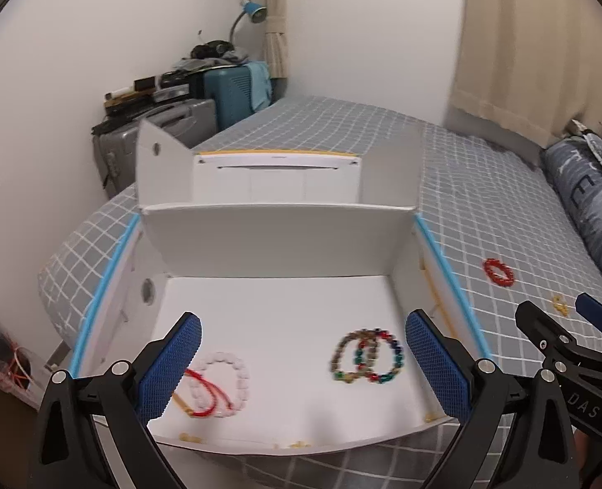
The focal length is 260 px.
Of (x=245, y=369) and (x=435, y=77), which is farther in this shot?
(x=435, y=77)

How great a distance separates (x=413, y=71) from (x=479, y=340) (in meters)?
1.227

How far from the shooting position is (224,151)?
48.0 cm

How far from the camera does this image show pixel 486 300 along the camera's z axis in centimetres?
33.1

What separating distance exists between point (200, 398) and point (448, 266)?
0.291 meters

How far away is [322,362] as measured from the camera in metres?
0.265

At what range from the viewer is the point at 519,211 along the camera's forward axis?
0.610 meters

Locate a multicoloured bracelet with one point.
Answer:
(381,359)

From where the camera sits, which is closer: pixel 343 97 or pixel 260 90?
pixel 260 90

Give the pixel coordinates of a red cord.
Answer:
(204, 393)

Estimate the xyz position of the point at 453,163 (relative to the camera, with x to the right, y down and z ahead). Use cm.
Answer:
(57.8, -30.8, 80.8)

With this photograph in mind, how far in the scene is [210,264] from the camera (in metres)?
0.324

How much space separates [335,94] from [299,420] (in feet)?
4.392

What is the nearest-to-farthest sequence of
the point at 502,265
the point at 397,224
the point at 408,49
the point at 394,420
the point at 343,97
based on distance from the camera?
the point at 394,420
the point at 397,224
the point at 502,265
the point at 408,49
the point at 343,97

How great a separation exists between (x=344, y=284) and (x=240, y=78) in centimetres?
99.3

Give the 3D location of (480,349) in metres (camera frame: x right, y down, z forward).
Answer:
(0.150, 0.088, 0.161)

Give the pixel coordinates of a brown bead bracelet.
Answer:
(352, 359)

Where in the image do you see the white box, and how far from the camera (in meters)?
(279, 239), 0.304 meters

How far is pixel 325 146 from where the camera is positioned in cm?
79.9

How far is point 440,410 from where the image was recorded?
200 mm

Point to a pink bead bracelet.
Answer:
[223,382]

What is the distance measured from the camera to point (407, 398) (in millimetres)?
229
